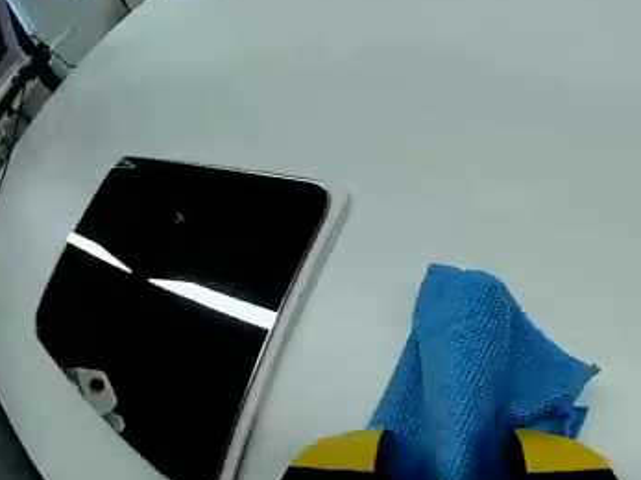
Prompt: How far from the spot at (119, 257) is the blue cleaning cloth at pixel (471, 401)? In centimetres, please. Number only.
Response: 22.2

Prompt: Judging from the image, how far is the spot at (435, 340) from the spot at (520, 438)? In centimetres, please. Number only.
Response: 3.6

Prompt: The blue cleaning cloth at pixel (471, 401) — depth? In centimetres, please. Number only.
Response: 8.6

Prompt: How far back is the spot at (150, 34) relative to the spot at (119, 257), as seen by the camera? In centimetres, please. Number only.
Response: 30.0

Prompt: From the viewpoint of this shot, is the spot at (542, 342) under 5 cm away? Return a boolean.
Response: false

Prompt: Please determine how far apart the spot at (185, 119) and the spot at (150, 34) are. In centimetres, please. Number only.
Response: 37.3

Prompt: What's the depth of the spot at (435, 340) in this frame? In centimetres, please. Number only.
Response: 10.0

